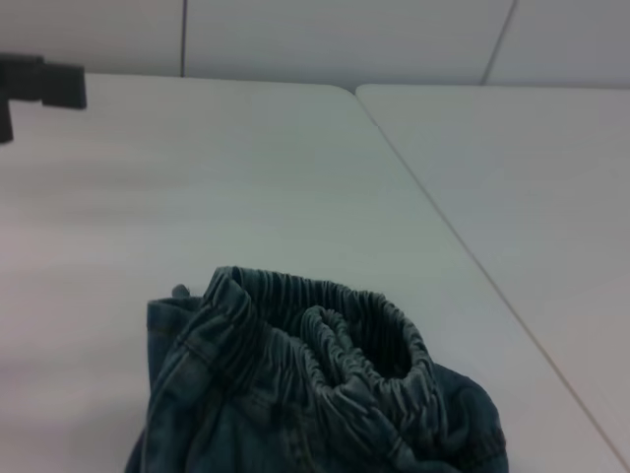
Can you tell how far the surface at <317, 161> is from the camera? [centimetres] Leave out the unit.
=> 54.6
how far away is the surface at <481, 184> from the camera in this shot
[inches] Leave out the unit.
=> 22.3
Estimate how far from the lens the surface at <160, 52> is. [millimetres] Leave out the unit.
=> 593
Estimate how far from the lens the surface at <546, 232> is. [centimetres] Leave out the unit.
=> 52.8
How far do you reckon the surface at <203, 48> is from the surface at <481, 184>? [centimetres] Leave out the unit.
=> 30.6
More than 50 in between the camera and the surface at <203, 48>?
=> no
